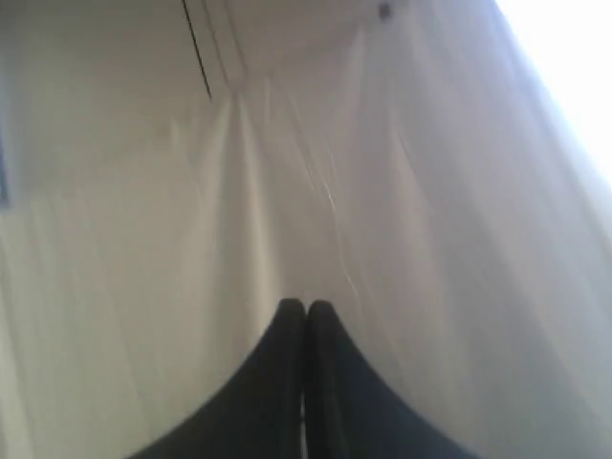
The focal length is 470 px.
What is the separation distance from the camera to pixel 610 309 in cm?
18.4

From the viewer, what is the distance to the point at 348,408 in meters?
0.071

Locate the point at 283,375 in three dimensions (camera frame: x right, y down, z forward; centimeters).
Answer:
(-0.4, 2.8, 8.1)

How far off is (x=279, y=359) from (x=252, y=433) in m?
0.023

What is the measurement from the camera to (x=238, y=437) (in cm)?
6.2

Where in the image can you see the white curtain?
(382, 191)

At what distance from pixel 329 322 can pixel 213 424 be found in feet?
0.134

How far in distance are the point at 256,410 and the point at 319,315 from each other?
0.124ft

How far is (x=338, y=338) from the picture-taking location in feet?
0.312

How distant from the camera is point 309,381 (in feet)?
0.279

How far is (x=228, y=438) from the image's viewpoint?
6.2cm

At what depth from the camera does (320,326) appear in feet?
0.327

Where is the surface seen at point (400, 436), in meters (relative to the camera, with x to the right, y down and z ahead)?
(0.013, 0.031, 0.065)

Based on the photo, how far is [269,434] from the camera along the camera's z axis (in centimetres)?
6.3
